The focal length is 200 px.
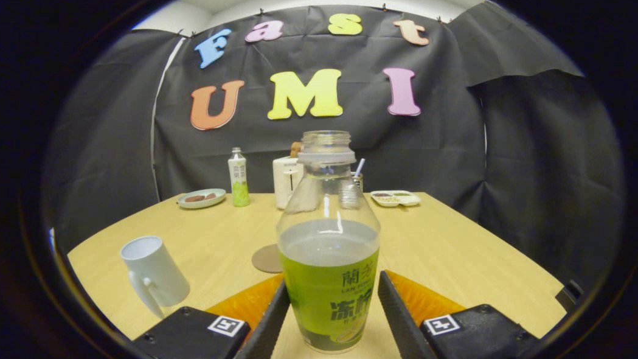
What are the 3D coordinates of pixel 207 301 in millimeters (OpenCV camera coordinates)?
(-153, 174, 172)

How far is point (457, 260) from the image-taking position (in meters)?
0.25

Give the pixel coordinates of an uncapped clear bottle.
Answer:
(329,266)

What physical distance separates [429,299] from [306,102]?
0.88 metres

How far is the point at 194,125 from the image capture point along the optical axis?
0.84 m

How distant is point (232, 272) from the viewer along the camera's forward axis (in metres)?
0.25

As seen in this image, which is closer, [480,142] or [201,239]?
[201,239]

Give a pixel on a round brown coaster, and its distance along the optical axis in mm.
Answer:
(266, 258), 303 mm

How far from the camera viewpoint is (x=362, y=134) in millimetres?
796

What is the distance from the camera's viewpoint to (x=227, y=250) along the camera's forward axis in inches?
12.69

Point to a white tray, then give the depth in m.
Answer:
(395,198), 0.616 m

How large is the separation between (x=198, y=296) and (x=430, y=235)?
459 mm

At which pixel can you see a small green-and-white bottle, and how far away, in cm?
[238,184], 62.0 cm

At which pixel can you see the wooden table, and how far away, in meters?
(459, 260), 0.248 meters

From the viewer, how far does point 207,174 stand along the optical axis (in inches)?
34.28

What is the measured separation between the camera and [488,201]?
24.84 inches

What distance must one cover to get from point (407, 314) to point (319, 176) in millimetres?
101

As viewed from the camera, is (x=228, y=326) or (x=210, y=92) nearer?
(x=228, y=326)

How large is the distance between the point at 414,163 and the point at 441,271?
25.50 inches

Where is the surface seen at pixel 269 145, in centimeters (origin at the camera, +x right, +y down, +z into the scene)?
(-22.2, -17.4, 84.0)

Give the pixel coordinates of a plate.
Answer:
(202, 198)

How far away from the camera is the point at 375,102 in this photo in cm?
77.2

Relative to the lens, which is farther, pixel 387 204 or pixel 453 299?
pixel 387 204
